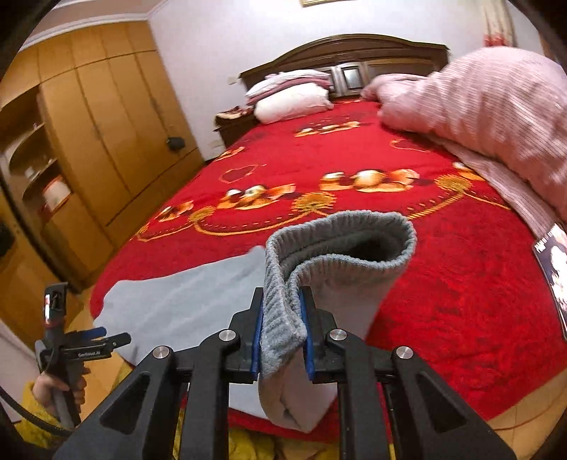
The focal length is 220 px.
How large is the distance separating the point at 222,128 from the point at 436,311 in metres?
2.162

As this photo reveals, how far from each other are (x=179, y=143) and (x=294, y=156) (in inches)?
82.44

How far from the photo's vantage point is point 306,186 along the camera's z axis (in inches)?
18.60

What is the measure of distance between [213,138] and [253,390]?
2799 millimetres

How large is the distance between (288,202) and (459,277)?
0.337m

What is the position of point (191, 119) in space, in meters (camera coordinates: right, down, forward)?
(-1.182, -1.506, 2.304)

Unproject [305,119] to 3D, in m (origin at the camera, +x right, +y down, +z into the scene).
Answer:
(0.136, -0.755, 1.241)

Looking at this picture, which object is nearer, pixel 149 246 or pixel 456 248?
pixel 456 248

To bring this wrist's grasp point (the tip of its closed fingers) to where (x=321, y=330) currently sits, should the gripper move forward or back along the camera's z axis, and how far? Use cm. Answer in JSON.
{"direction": "back", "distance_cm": 5.1}

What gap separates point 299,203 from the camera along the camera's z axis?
423mm

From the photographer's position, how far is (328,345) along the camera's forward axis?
0.234ft

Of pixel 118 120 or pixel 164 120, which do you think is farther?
pixel 164 120

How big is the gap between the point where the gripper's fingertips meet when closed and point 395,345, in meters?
0.138

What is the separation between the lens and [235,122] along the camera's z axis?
5.890 ft

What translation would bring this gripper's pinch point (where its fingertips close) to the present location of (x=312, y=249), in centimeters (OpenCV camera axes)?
(1.6, -2.9, 0.2)

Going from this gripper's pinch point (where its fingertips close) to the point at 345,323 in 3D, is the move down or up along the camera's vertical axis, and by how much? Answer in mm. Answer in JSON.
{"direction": "down", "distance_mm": 23}

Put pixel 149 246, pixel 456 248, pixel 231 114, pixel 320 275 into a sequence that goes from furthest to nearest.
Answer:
1. pixel 231 114
2. pixel 149 246
3. pixel 456 248
4. pixel 320 275

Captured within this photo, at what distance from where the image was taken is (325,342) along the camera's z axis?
7.3cm

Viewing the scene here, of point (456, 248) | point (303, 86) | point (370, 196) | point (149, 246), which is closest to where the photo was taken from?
point (456, 248)

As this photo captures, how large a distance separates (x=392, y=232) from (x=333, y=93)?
202.0 cm

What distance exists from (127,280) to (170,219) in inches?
9.81

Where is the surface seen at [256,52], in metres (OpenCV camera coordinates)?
(-0.281, -1.911, 1.633)

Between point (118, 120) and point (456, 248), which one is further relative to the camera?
point (118, 120)

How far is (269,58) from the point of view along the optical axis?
1.656 m

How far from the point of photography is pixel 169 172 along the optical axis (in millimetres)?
2087

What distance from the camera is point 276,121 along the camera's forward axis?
4.649 feet

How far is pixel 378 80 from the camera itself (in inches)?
33.44
